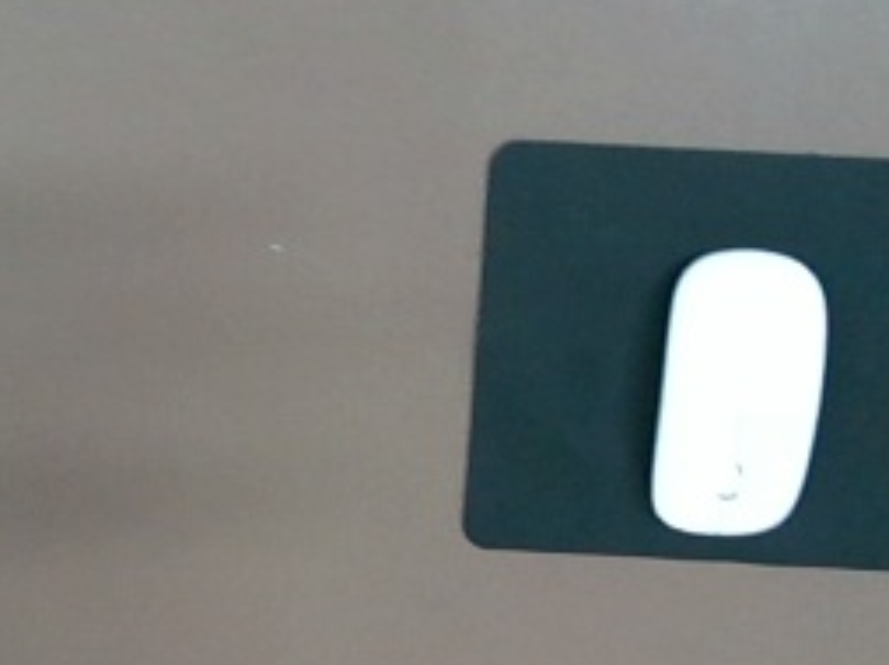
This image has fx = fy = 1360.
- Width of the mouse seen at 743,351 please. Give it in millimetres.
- About 61 millimetres.
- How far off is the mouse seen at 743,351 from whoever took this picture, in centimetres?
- About 51.5 centimetres.
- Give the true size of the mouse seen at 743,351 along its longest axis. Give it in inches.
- About 4.5 inches.
